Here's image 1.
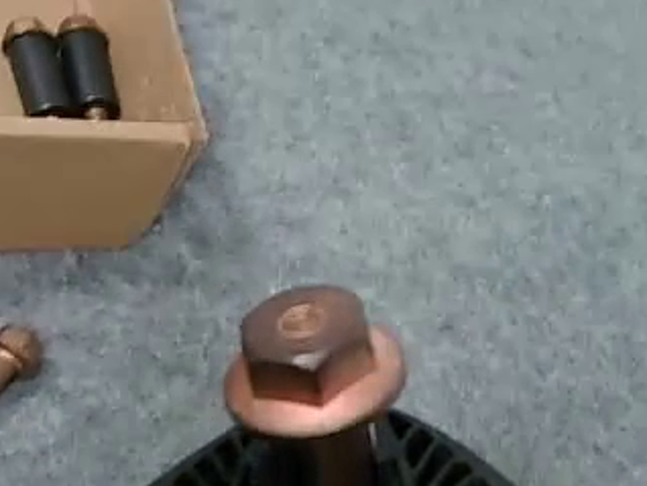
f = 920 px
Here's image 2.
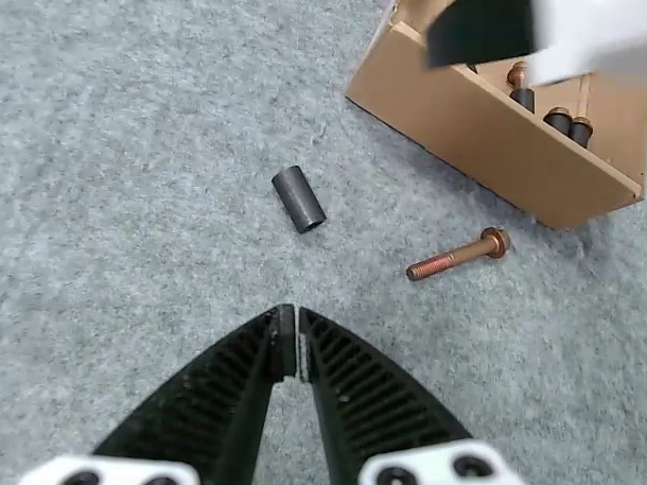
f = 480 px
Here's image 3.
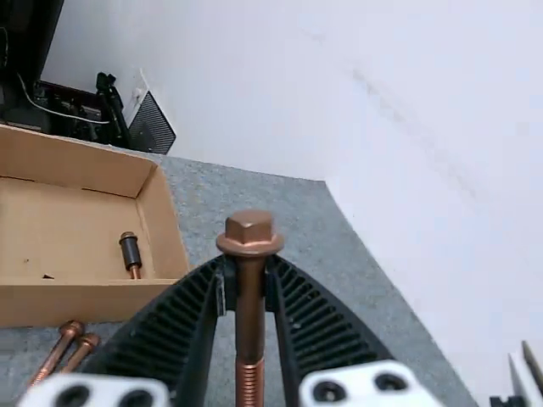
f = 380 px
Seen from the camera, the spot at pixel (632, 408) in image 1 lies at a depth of 39.8 centimetres.
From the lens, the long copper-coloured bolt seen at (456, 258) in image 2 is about 28.0 centimetres away.
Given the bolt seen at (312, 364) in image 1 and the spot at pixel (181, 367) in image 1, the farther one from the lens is the spot at pixel (181, 367) in image 1.
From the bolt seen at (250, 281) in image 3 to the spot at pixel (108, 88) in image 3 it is 151.3 centimetres.
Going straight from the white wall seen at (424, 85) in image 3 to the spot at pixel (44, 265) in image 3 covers 60.8 centimetres.
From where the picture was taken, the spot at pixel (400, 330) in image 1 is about 37.8 centimetres away.
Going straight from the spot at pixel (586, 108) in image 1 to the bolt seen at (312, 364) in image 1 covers 45.8 centimetres.
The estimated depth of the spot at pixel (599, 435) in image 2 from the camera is 28.0 centimetres.
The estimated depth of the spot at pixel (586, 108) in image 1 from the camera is 53.1 centimetres.
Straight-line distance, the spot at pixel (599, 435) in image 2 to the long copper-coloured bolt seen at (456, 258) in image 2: 12.9 centimetres.
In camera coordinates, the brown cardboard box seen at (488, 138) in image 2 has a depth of 27.8 centimetres.
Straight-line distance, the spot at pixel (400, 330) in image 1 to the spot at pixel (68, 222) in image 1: 13.7 centimetres.
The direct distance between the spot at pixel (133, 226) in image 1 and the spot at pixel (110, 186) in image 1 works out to 2.9 centimetres.
